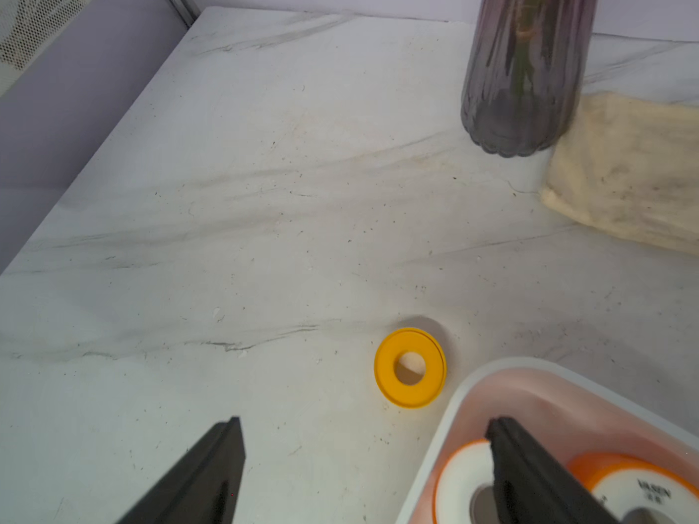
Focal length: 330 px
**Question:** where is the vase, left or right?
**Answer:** right

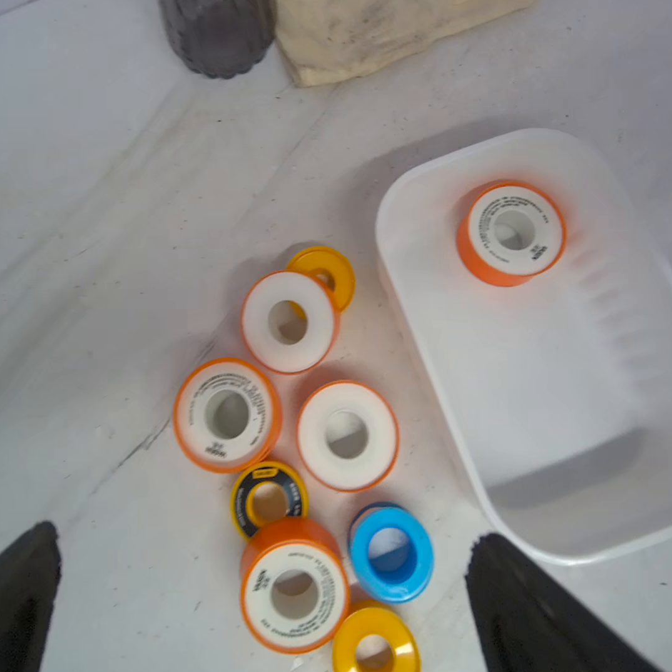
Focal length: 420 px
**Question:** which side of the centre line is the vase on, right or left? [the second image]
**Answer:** left

